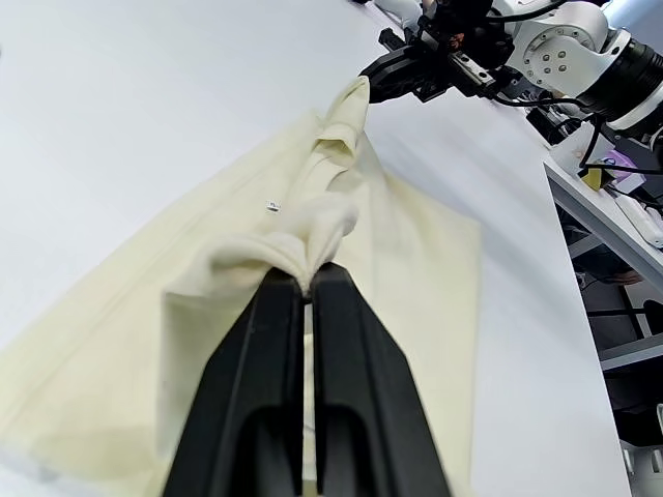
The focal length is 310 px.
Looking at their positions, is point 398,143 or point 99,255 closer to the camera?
point 99,255

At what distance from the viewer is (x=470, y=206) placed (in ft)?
1.28

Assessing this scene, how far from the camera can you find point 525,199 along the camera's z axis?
1.655ft

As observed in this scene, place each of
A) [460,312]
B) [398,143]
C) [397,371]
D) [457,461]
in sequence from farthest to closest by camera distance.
[398,143] > [460,312] > [457,461] > [397,371]

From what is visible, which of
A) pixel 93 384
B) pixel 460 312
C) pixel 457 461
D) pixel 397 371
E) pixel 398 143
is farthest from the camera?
pixel 398 143

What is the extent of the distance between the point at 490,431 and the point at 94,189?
282 mm

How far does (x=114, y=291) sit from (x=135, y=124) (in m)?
0.13

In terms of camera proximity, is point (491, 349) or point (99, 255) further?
point (491, 349)

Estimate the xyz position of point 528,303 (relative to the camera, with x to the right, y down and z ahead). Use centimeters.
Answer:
(20.3, 4.3, 32.3)

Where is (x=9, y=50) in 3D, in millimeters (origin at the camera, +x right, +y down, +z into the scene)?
(-205, -135, 190)

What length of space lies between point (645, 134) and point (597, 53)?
0.09m

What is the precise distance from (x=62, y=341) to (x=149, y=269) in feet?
0.14

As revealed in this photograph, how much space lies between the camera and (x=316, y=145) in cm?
27.8

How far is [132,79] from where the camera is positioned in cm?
22.7

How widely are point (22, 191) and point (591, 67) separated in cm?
42.1

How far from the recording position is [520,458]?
20.7 cm

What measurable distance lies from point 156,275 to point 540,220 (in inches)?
20.89

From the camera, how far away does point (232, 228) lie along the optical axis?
18.9 centimetres

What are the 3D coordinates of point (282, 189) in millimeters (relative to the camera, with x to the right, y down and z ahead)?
(-36, -52, 226)

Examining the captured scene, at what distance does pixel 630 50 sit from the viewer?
0.26 meters

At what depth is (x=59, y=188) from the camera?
0.527 feet

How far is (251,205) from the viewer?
0.21 m
